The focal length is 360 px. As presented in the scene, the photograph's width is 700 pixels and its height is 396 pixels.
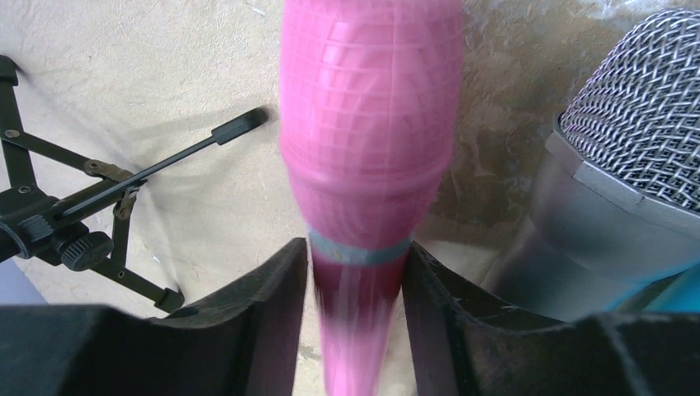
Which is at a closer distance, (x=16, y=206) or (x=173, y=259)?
(x=16, y=206)

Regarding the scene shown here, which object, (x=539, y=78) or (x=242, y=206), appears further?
(x=242, y=206)

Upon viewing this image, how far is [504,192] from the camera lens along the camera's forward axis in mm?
130

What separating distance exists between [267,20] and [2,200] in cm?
15.2

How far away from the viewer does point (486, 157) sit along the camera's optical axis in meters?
0.13

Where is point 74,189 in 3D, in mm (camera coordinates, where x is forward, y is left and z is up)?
(266, 212, 10)

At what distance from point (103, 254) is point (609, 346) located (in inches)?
8.53

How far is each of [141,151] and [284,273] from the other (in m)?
0.16

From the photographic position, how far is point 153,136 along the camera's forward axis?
7.78 inches

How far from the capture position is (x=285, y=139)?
0.302 feet

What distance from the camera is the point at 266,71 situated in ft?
0.48

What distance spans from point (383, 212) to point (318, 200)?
0.02 m

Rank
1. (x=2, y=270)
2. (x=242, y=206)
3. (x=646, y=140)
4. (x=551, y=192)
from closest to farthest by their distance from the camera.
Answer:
1. (x=646, y=140)
2. (x=551, y=192)
3. (x=242, y=206)
4. (x=2, y=270)

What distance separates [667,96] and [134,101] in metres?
0.22

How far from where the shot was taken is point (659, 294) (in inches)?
4.40

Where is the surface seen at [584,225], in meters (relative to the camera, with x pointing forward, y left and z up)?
(0.084, -0.054, -0.005)

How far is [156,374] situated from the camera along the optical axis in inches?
1.68

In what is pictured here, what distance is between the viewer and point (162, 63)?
169mm

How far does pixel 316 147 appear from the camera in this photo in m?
0.08

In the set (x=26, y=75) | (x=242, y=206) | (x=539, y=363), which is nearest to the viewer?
(x=539, y=363)

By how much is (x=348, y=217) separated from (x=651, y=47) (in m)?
0.08

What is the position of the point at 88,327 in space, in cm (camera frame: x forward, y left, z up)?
(3.3, 2.5, -1.2)

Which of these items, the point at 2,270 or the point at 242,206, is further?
the point at 2,270
